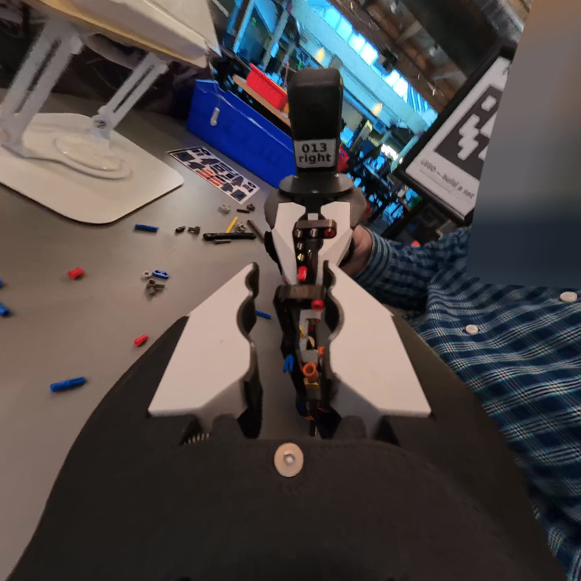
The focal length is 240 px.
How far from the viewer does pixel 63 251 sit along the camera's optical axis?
214 millimetres

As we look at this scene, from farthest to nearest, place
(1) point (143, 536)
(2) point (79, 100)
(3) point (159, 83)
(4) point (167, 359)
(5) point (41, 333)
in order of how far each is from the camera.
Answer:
(3) point (159, 83)
(2) point (79, 100)
(5) point (41, 333)
(4) point (167, 359)
(1) point (143, 536)

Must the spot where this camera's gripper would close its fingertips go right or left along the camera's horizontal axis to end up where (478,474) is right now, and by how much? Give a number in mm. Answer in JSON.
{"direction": "right", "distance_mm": 39}

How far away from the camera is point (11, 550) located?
0.109 m

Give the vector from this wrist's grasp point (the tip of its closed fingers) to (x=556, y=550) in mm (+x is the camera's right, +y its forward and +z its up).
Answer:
(200, 32, -211)

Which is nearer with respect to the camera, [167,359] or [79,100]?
[167,359]

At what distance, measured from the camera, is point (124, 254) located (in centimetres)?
24.8

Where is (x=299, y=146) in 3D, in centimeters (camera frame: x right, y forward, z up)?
(0.9, 23.5, 13.9)

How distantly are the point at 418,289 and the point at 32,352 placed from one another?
1.436 feet

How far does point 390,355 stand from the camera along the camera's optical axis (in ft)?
0.251

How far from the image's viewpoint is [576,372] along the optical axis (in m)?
0.185

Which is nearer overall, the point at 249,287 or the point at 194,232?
the point at 249,287

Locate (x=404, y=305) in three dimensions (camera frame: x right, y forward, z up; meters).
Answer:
(0.192, 0.410, -0.026)

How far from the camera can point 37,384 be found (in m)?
0.149

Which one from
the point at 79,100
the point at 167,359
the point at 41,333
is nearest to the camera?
the point at 167,359

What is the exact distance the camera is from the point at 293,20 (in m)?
4.997

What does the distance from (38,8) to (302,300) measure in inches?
9.13

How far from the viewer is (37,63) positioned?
0.653 feet

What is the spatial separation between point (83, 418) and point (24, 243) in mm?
156

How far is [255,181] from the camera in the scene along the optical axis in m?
0.624

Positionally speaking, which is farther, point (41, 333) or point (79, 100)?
point (79, 100)

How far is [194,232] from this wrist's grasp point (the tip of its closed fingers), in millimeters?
233

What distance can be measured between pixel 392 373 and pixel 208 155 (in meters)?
0.634

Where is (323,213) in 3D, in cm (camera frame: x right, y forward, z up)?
(2.8, 20.4, 6.4)

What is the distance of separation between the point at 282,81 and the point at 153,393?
5297 mm

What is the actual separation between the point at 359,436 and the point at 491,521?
2.5 centimetres

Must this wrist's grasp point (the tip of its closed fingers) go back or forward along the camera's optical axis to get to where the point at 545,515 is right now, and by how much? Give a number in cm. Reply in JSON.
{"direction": "forward", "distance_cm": 3.6}
